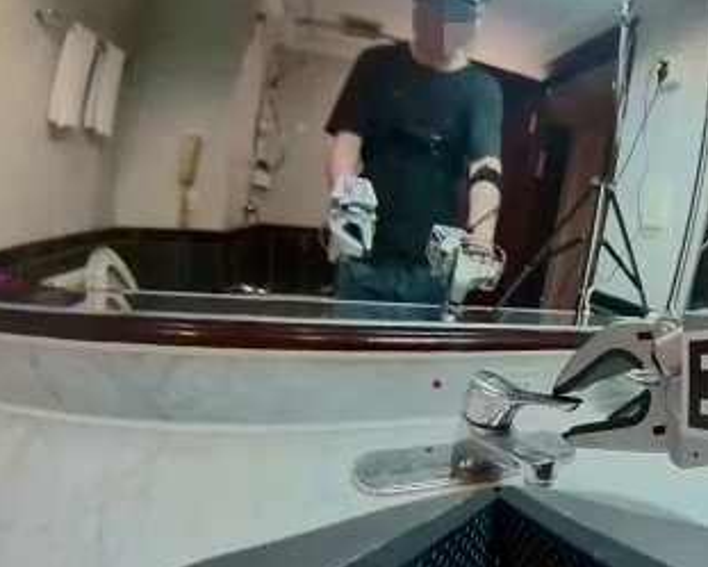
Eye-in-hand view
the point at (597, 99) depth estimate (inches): 57.1
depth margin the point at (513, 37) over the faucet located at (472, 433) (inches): 51.7
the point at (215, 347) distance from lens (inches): 15.3
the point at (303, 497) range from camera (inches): 12.2
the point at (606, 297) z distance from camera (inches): 35.0
